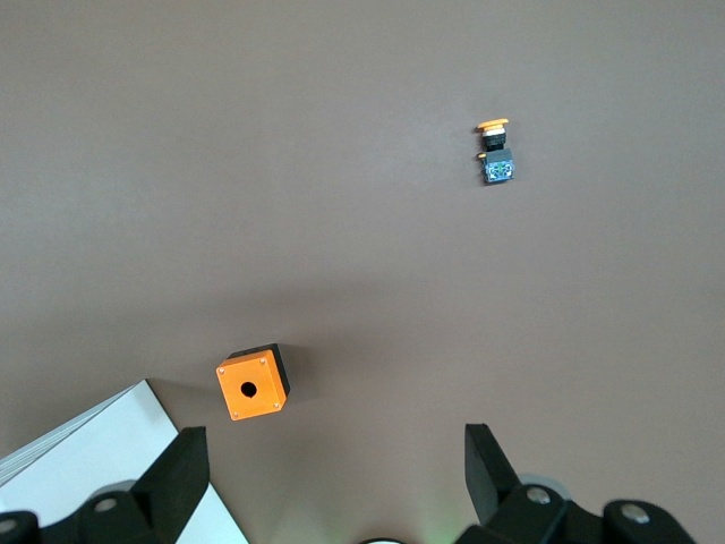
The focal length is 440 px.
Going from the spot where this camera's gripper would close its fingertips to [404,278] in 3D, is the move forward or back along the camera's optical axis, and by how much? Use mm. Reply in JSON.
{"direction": "forward", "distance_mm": 457}

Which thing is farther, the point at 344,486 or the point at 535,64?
the point at 344,486

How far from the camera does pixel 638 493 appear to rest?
0.65 m

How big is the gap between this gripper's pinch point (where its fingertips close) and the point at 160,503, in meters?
0.07

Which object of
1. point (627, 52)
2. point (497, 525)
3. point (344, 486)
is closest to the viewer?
point (497, 525)

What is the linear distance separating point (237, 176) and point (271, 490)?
0.48 meters

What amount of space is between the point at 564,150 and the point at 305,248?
0.38 metres

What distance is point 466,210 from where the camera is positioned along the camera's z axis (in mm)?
603

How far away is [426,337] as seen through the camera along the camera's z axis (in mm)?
632

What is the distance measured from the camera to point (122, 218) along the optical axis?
2.052 feet

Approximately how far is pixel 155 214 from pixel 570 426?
677mm

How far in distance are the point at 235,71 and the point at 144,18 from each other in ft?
0.46

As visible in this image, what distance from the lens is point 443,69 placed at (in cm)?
57.7

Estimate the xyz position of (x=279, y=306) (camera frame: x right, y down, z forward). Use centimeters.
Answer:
(-12.4, 4.7, 63.5)

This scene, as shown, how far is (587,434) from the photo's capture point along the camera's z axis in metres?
0.64

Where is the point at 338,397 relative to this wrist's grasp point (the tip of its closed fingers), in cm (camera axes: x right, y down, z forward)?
(-2.9, 12.4, 48.8)

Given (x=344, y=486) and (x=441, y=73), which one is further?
(x=344, y=486)

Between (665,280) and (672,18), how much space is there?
0.34 metres

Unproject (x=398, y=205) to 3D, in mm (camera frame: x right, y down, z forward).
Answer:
(45, -94, 606)

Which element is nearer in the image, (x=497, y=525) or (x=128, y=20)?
(x=497, y=525)

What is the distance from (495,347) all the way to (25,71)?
76.1 cm

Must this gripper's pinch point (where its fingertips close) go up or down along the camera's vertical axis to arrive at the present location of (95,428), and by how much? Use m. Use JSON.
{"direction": "down", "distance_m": 0.127}

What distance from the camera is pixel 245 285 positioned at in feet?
2.07

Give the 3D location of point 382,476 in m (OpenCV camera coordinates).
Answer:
(0.026, 0.311, 0.669)

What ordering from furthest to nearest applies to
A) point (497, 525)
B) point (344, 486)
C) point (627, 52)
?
1. point (344, 486)
2. point (627, 52)
3. point (497, 525)

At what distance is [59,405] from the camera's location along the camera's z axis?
67.2 cm

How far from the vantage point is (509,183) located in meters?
0.59
